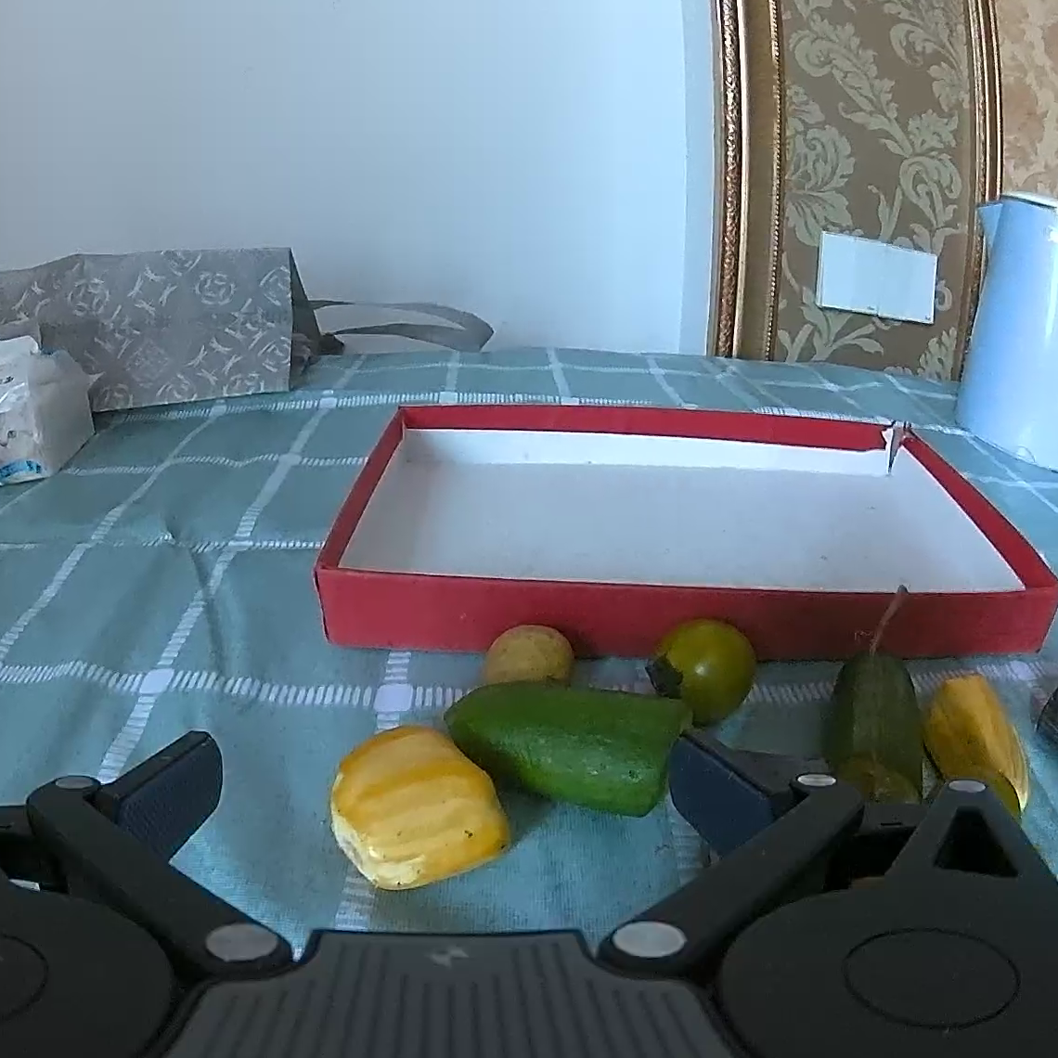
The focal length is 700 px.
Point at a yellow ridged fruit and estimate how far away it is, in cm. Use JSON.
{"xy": [418, 806], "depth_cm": 16.7}
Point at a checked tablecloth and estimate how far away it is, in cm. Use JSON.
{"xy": [83, 621], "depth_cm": 27.5}
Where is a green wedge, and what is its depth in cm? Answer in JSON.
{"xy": [570, 755], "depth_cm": 17.8}
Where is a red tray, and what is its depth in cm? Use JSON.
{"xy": [687, 614], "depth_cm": 23.0}
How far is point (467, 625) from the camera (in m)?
0.25
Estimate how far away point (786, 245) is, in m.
0.64
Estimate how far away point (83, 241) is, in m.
0.73
